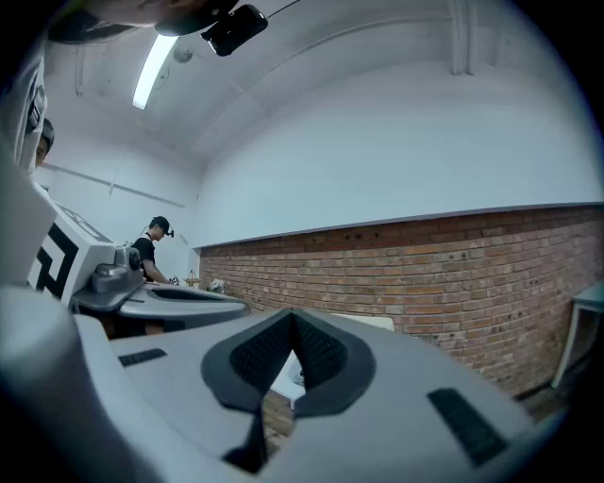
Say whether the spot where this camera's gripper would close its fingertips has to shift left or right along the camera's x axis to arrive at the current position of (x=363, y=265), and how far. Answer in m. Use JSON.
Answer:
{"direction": "right", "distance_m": 0.425}

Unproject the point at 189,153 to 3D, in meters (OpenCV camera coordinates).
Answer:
(-2.090, -1.711, 2.121)

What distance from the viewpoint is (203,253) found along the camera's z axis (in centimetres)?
210.8

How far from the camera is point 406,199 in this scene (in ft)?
2.079

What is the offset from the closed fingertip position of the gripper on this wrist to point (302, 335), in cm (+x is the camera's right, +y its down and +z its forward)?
(1.1, 1.6, -1.4)

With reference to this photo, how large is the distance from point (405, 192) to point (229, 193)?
1728 millimetres

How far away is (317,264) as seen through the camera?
100.9 centimetres

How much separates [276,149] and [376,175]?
99.1 centimetres

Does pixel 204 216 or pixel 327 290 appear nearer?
pixel 327 290

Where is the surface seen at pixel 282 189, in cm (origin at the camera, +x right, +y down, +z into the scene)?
(-11.5, -42.3, 111.8)

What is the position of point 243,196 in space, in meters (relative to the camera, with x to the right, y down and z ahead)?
(-0.554, -0.467, 1.411)

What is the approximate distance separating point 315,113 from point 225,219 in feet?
4.817

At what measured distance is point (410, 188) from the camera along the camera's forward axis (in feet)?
2.055

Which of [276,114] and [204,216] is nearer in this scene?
[276,114]

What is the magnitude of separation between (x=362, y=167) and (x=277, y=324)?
96.7 centimetres

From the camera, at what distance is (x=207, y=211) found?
1.916m

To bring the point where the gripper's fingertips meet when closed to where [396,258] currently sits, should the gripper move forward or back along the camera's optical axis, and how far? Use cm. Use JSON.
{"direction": "forward", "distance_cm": 62.6}

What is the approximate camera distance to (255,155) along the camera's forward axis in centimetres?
145.6

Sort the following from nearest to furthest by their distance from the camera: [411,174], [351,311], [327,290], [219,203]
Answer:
[411,174] → [351,311] → [327,290] → [219,203]

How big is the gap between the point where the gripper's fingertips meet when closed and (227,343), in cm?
5.8

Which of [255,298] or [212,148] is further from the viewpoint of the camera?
[212,148]

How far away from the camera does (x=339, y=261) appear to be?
3.033ft

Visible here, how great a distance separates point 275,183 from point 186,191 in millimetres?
2069

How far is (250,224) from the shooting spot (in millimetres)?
1267

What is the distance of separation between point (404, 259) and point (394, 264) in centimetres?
6.7

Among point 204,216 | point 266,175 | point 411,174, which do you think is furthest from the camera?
point 204,216

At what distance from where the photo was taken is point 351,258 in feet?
2.898
